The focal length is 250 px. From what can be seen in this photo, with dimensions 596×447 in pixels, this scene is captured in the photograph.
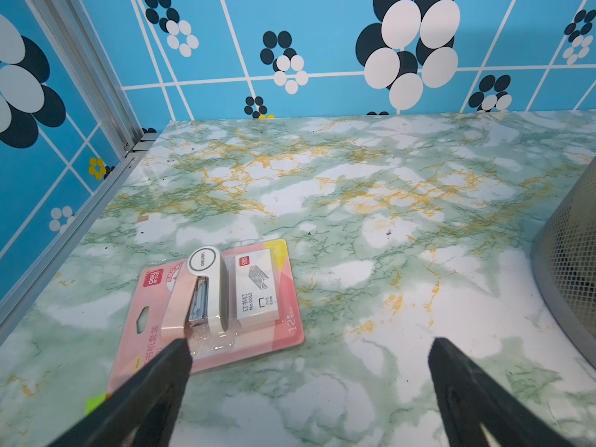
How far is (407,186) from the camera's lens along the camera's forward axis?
306 millimetres

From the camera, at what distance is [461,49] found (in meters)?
0.368

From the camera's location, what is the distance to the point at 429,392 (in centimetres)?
17.1

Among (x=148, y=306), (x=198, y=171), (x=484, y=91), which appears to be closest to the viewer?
(x=148, y=306)

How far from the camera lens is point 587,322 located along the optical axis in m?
0.173

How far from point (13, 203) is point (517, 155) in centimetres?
63.6

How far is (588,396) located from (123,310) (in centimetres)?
34.3

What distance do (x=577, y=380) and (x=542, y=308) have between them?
0.049 metres

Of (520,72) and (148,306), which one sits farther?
(520,72)

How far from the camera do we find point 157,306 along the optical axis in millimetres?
213

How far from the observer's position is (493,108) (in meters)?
0.430

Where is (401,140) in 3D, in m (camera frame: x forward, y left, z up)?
(0.378, -0.161, 0.121)

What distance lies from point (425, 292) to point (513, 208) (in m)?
0.164

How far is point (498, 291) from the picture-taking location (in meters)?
0.215

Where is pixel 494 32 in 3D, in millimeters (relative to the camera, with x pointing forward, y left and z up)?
(353, -295, 269)

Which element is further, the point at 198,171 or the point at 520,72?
the point at 520,72

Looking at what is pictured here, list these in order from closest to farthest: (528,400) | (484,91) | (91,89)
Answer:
(528,400)
(91,89)
(484,91)

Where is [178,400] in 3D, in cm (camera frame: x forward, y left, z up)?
(9.1, 4.1, -5.7)

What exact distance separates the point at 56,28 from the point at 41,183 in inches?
7.33

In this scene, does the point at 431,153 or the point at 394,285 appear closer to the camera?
the point at 394,285

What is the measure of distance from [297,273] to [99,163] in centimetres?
37.0

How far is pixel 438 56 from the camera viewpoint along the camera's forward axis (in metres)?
0.375

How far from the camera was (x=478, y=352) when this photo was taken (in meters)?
0.185
